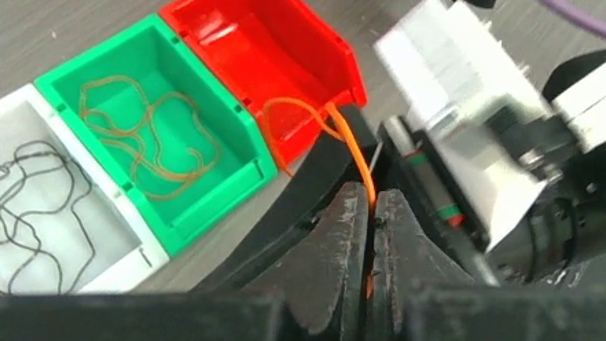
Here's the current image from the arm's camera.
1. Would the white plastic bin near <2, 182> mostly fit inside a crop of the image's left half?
yes
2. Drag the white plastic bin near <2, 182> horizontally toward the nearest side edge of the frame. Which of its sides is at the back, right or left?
right
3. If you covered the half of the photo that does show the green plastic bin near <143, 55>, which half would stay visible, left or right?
right
